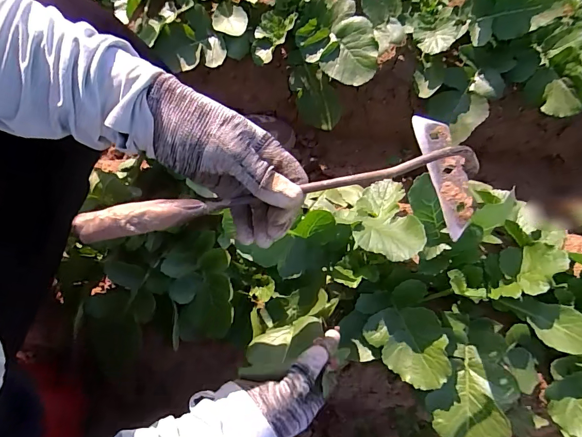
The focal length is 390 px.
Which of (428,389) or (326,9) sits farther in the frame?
(326,9)

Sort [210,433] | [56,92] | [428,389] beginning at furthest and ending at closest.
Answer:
[428,389], [210,433], [56,92]

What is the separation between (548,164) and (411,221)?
47.4 centimetres

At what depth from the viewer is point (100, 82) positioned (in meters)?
0.270

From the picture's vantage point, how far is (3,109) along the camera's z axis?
288 mm

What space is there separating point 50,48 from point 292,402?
0.322 metres

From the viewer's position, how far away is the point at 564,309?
1.401 feet

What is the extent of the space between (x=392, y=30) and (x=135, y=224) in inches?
21.51

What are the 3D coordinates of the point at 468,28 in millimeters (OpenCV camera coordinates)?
(283, -302, 614)

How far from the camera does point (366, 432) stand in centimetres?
53.5

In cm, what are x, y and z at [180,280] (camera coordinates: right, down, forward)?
(-13.2, 7.3, 46.0)

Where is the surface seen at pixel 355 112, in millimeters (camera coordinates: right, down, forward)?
(123, -201, 734)

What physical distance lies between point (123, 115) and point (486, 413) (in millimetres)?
442

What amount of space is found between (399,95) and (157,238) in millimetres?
478

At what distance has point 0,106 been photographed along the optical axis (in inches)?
11.24

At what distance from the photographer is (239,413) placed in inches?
12.49

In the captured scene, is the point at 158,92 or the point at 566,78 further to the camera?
the point at 566,78

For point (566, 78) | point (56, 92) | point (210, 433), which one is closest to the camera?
point (56, 92)

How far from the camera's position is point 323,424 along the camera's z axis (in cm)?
54.3

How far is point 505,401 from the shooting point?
0.399 metres

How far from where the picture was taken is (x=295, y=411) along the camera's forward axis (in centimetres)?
32.9

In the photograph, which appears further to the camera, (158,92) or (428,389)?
(428,389)

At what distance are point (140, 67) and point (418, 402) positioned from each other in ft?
1.594
